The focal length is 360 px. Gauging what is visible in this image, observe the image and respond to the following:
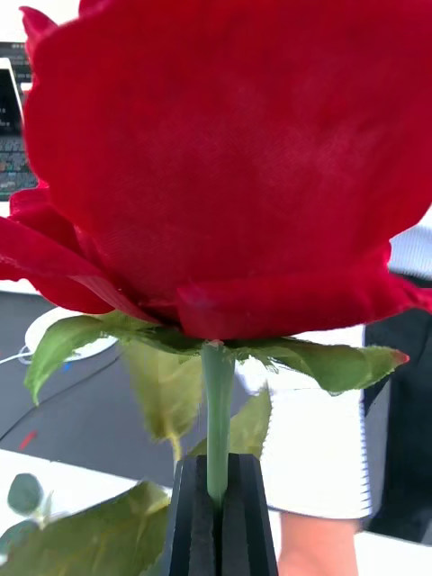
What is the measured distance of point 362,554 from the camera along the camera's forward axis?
393 mm

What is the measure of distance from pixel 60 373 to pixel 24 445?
428 mm

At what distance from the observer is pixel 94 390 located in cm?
170.7

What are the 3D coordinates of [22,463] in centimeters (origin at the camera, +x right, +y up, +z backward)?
(-27.3, -25.2, -50.4)

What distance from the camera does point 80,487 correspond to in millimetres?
472

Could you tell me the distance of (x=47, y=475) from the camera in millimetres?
486

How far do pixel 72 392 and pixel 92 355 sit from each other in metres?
0.27

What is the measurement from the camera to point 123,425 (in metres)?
1.52

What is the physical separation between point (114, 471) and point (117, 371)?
0.56m

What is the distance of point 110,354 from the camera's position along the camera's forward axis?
193.2cm

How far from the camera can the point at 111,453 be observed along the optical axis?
140.7 centimetres

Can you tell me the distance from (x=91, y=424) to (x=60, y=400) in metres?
0.24

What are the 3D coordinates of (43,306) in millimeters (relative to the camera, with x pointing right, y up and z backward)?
(-1132, -115, -2375)

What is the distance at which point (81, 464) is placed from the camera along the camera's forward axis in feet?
4.48

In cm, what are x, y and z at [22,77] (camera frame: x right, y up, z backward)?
(-75.1, 83.9, -138.6)

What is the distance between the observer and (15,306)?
2.38 metres
